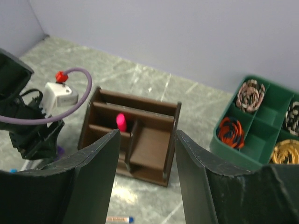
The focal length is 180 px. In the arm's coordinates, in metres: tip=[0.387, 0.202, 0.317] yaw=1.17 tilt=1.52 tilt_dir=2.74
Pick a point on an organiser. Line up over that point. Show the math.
Organiser: pixel (141, 149)
Going straight down, the gripper lands at: (156, 204)
Offset right in the image ≈ -0.028 m
Offset up in the image ≈ 0.084 m
Image right, in the arm's axes = (cos(yaw), sin(yaw)) = (cos(1.17), sin(1.17)) = (0.390, 0.921)
Image up, in the arm's axes = (-sin(yaw), cos(yaw)) = (-0.921, 0.390)
Move = offset right × image right + offset up × image up = -0.028 × (0.390, 0.921) + 0.084 × (-0.921, 0.390) = (-0.088, 0.007) m
Target = tip + move = (0.387, 0.202) + (-0.088, 0.007) = (0.299, 0.209) m
Distance to move = √((-0.088)² + 0.007²) = 0.088 m
Lined up already (within 0.02 m)? 0.088 ≥ 0.02, so no
